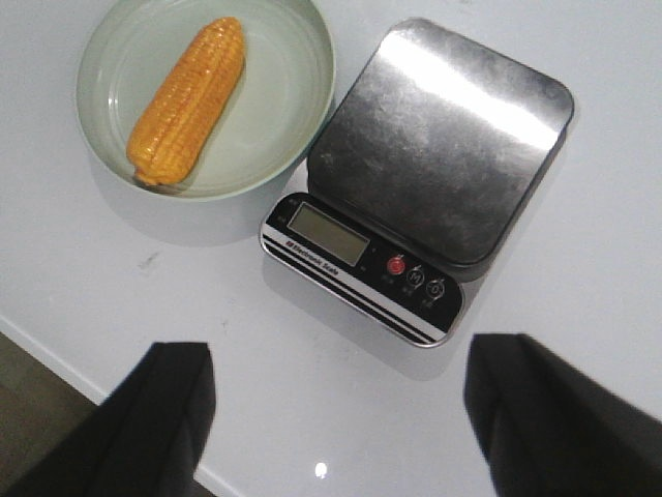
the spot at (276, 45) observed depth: 40.3 cm.
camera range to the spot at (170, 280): 37.5 cm.
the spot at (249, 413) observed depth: 34.6 cm.
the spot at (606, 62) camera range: 38.2 cm.
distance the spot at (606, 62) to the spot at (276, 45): 24.9 cm.
